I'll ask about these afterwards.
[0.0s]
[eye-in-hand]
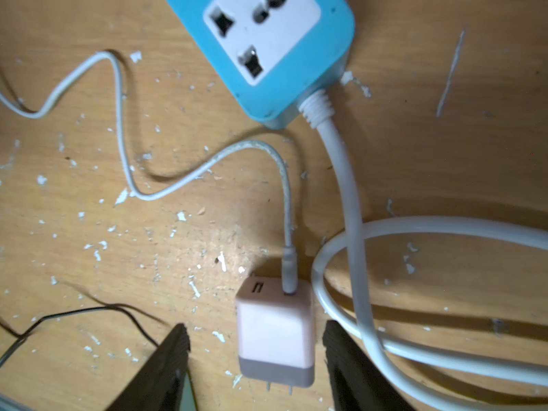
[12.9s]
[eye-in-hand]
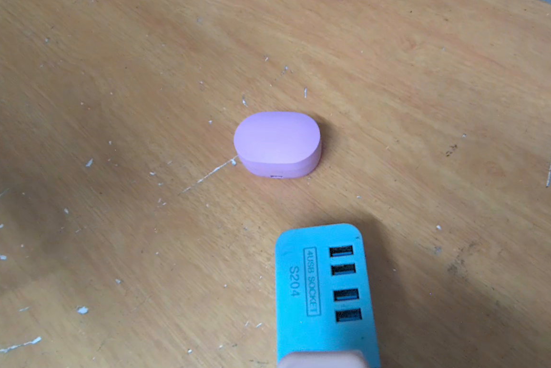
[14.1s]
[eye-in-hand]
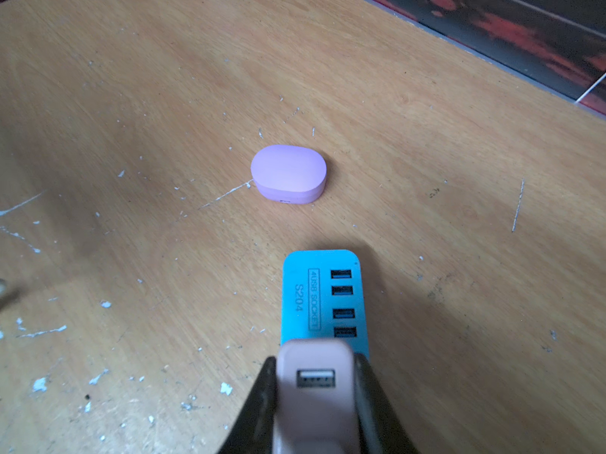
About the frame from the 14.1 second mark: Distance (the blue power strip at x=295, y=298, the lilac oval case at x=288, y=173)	9.3 cm
